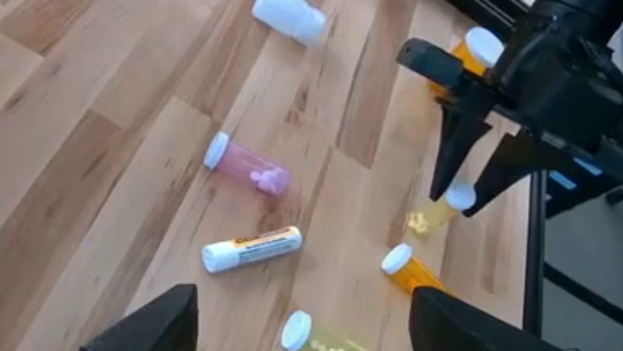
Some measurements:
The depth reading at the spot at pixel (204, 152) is 15.5 in.
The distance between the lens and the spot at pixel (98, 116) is 14.3 in.
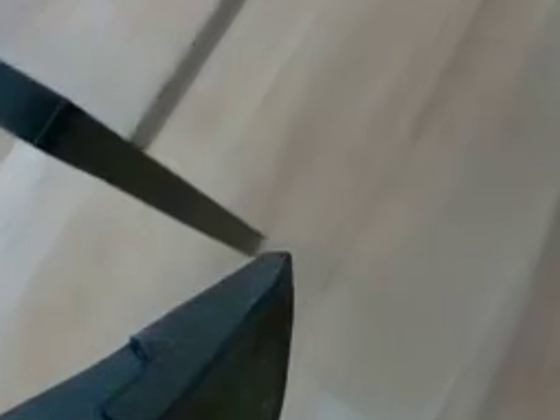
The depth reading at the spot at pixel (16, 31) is 7.2 in.
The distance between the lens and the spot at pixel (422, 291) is 11.7 in.
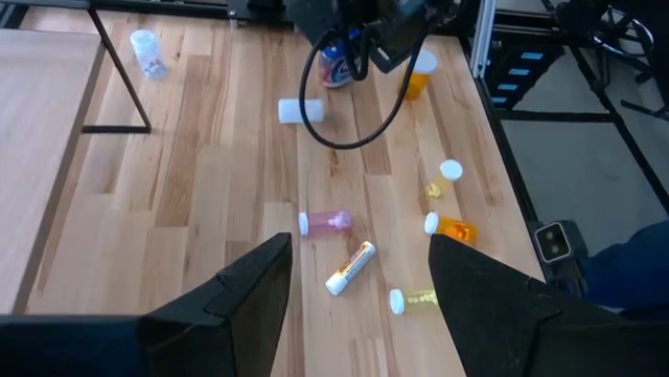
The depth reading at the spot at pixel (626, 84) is 79.0 in.
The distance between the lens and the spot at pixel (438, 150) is 20.0 in.
